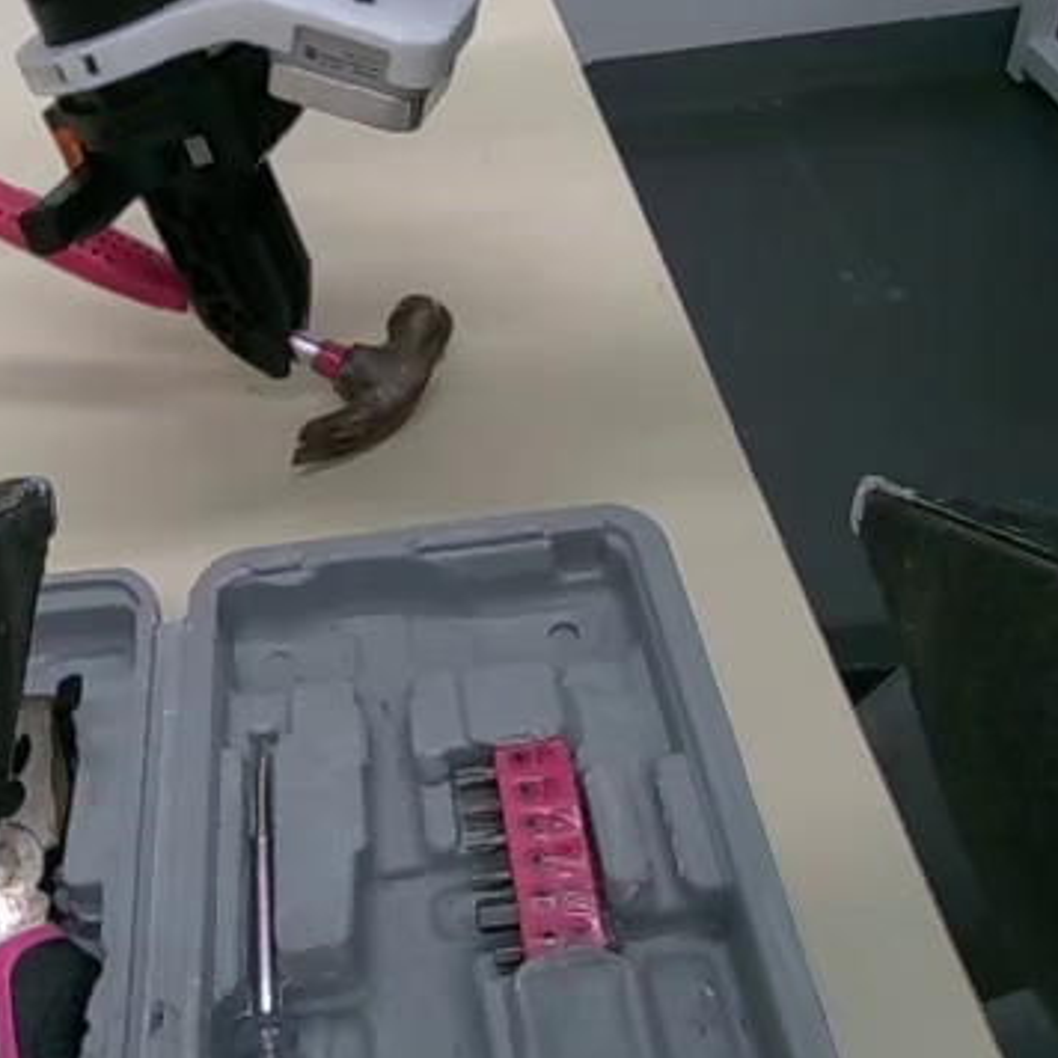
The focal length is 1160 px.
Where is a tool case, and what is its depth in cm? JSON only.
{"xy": [408, 652], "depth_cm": 28.0}
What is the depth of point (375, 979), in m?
0.225
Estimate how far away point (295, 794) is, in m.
0.250
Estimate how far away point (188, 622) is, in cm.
28.4
